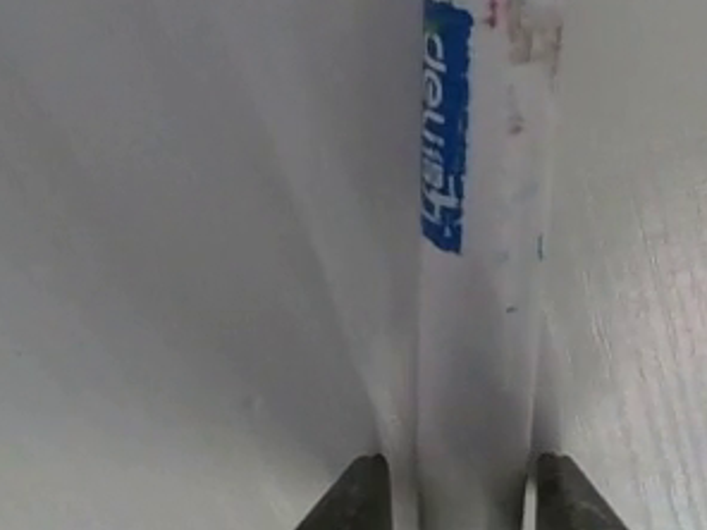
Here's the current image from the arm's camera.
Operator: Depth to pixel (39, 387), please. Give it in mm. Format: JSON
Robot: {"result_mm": 146}
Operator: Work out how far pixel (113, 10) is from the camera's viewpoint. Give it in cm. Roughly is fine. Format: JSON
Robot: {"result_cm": 12}
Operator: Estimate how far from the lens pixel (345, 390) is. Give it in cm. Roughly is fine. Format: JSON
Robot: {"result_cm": 14}
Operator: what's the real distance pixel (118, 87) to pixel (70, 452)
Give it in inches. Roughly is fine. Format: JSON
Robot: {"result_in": 2}
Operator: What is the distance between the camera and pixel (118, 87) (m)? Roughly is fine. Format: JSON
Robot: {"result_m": 0.12}
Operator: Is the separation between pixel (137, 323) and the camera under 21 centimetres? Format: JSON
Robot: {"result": true}
